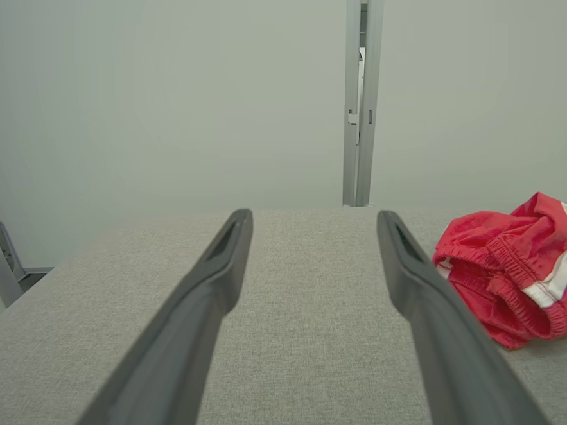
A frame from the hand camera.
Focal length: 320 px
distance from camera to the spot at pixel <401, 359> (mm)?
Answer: 262mm.
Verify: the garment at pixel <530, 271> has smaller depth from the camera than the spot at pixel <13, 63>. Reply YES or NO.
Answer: YES.
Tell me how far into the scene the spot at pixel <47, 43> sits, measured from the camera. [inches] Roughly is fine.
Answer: 29in.
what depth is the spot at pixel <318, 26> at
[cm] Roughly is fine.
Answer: 71cm.
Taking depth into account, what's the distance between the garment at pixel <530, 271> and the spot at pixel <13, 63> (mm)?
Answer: 1080mm.
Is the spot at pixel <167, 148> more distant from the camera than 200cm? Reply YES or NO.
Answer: NO.
